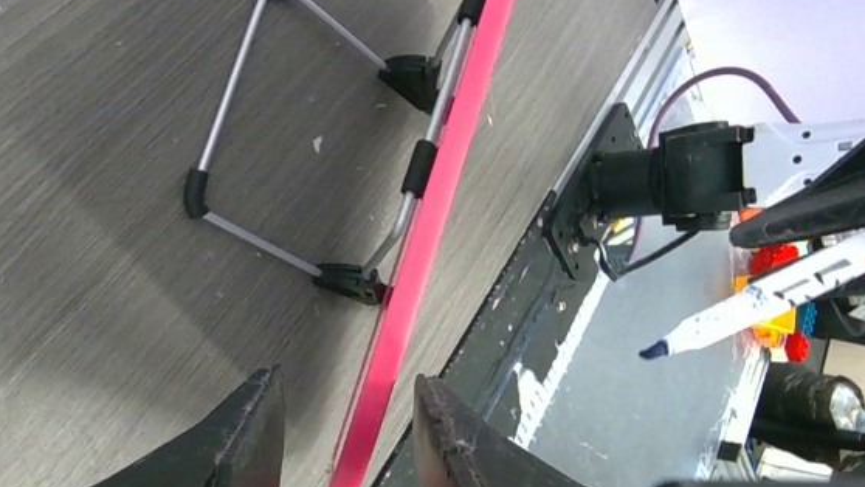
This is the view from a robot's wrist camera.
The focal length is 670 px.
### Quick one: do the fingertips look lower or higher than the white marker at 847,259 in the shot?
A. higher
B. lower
B. lower

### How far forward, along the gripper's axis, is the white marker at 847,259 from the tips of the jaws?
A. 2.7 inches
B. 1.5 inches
B. 1.5 inches

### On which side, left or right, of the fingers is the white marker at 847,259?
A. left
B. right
B. right

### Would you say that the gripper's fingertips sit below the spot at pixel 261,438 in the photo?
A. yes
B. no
B. no

